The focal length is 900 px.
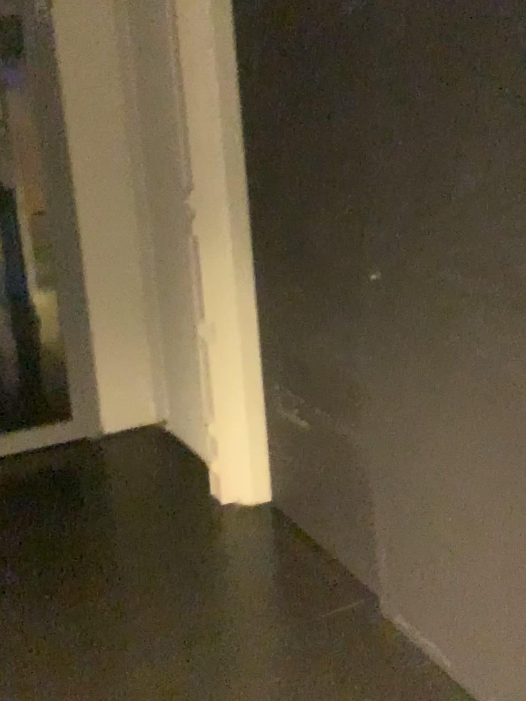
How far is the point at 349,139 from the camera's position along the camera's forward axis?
97.4 inches

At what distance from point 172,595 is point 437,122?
67.7 inches

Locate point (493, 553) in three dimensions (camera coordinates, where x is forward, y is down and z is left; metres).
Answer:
(2.18, 0.48, -0.55)

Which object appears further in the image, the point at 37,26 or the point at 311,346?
the point at 37,26

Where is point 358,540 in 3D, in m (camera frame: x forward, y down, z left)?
(2.91, 0.60, -0.30)

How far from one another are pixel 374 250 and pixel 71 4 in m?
2.25

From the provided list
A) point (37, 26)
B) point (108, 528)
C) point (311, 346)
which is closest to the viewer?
point (311, 346)

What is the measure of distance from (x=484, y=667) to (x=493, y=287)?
979mm

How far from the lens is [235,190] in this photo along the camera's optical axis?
3193 millimetres

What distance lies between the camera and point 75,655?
2.67m

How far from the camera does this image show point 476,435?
2152mm

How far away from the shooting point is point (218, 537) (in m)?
3.31

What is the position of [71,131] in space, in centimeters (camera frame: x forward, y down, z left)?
(406, -99, 87)

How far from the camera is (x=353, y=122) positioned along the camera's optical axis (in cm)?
243

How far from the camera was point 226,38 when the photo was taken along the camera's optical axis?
3.14m

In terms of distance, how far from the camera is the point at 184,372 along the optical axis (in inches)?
161

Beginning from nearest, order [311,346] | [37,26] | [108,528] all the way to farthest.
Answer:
[311,346] → [108,528] → [37,26]

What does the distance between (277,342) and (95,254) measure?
1356 millimetres

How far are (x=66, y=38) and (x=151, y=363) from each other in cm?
155

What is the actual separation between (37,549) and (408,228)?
6.15ft

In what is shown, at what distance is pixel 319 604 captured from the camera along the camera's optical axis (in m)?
2.83

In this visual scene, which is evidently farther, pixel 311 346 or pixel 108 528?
pixel 108 528
